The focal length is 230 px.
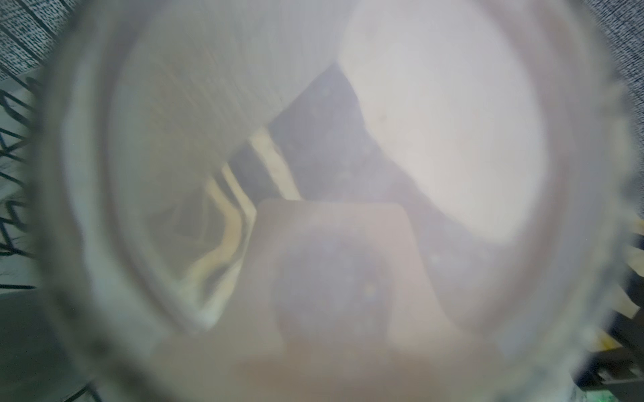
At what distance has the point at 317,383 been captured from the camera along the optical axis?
6.2 cm

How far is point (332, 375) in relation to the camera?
13.1cm

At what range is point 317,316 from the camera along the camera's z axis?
13.6cm

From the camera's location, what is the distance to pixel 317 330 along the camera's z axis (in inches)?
5.31
